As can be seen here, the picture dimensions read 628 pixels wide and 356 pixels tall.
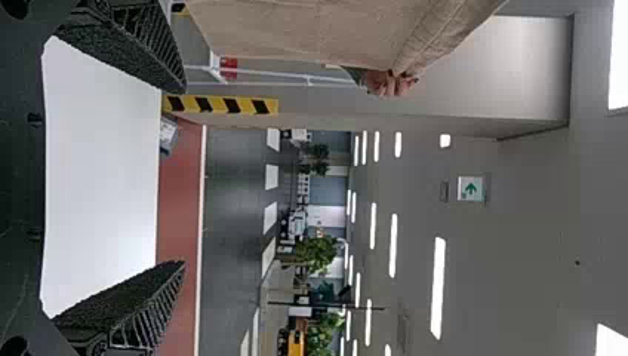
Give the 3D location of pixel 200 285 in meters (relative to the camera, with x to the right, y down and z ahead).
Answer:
(-1.122, 1.077, 3.161)

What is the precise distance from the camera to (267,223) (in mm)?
7010

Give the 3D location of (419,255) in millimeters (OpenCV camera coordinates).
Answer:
(1619, 1213, 4901)

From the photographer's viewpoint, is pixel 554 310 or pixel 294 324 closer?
pixel 554 310

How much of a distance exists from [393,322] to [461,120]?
5.136m

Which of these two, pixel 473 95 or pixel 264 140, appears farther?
pixel 264 140

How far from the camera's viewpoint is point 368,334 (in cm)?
832.0

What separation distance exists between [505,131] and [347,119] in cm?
123.8

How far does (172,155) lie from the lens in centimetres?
243.9

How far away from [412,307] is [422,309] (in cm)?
49.7

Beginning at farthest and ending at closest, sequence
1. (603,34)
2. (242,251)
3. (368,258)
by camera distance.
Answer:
(368,258) → (242,251) → (603,34)

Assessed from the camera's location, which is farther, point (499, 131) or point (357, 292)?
point (357, 292)

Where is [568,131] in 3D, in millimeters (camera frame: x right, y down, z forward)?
(1638, -292, 2049)

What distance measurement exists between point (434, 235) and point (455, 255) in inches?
27.61

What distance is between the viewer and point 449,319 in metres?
3.710

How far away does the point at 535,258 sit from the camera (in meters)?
2.315

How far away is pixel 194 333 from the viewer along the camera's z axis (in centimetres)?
303.1

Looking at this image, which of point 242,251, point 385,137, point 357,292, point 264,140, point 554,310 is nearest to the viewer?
point 554,310

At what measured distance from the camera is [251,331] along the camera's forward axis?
5.570 meters

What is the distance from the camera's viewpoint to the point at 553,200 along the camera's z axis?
7.093 feet

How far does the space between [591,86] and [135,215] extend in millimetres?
2445

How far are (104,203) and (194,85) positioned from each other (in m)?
1.832

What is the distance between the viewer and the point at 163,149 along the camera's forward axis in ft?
6.655
